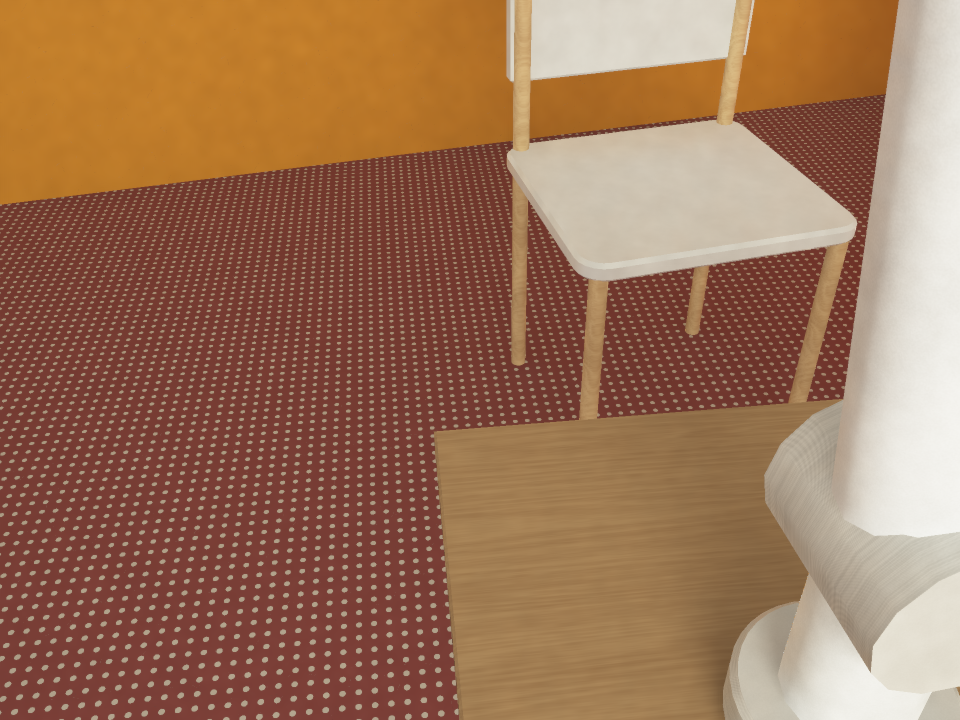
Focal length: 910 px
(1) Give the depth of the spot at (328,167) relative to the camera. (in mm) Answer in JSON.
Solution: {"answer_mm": 2553}
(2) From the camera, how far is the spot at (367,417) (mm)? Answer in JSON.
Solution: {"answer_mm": 1700}
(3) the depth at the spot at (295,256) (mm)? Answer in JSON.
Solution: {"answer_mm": 2169}
